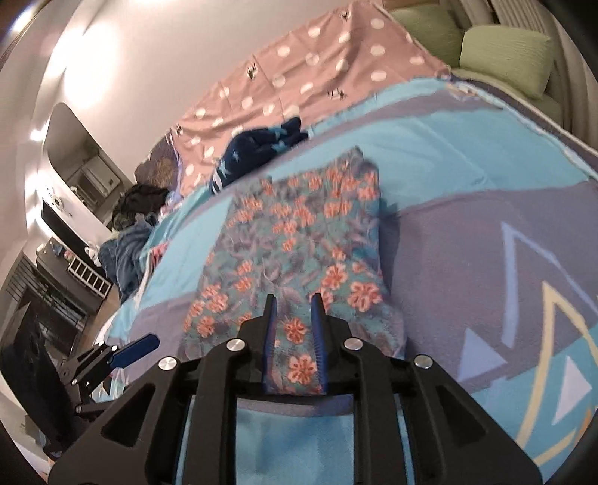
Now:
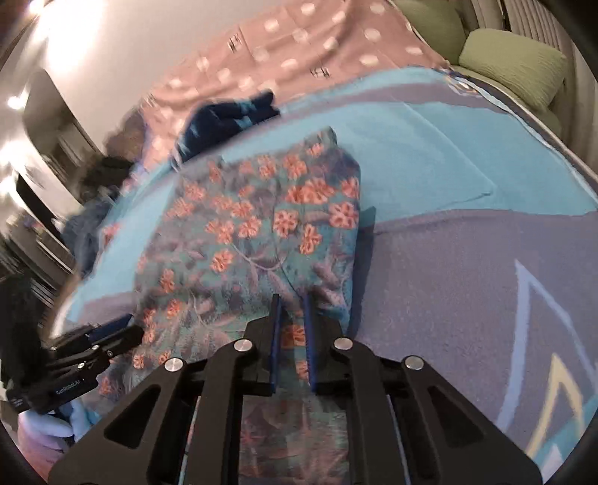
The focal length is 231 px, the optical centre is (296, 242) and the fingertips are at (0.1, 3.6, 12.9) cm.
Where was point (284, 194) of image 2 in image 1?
[330, 197]
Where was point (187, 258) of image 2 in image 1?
[261, 251]
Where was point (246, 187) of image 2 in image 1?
[299, 197]
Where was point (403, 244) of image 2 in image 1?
[420, 223]
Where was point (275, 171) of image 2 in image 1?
[320, 182]
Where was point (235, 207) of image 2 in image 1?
[295, 211]
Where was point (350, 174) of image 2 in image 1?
[376, 178]
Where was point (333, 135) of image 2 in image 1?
[359, 151]
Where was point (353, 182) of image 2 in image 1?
[377, 182]
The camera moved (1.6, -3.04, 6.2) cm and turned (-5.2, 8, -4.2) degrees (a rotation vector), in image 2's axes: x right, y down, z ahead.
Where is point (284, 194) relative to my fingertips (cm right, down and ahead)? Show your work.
Match in image 1: (330, 197)
Lens distortion: small
With the camera's turn undone = (330, 197) rotated by (5.2, -8, 4.2) degrees = (302, 177)
Shift in x = 302 - 284 = 18 px
Pixels from centre = 302 - 296 = 6 px
Depth = (focal length · move right - pixels from centre · move ahead) / shift = (231 · 1.6 - 6 · 6.2) / 18 = (369.6 - 37.2) / 18 = 332.4 / 18 = 18.5 cm
Right of the camera = (x - centre x) · depth / focal length = (284 - 296) · 18.5 / 231 = -1.0 cm
Down from the camera = (y - centre y) · depth / focal length = (194 - 242) · 18.5 / 231 = -3.8 cm
From the fingertips = (right, down, depth) - fingertips = (-1.0, -3.8, 18.5) - (0.1, 3.6, 12.9) = (-1.1, -7.4, 5.6) cm
Between the fingers? no
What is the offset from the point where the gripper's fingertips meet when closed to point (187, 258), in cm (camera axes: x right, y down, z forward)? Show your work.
Match in image 1: (261, 251)
Lens distortion: too large to triangulate
Estimated depth ≈ 16.9 cm
Right of the camera ≈ -8.8 cm
Down from the camera ≈ 1.3 cm
From the fingertips = (right, down, depth) - fingertips = (-8.8, 1.3, 16.9) - (0.1, 3.6, 12.9) = (-8.9, -2.3, 4.0) cm
Between the fingers? no
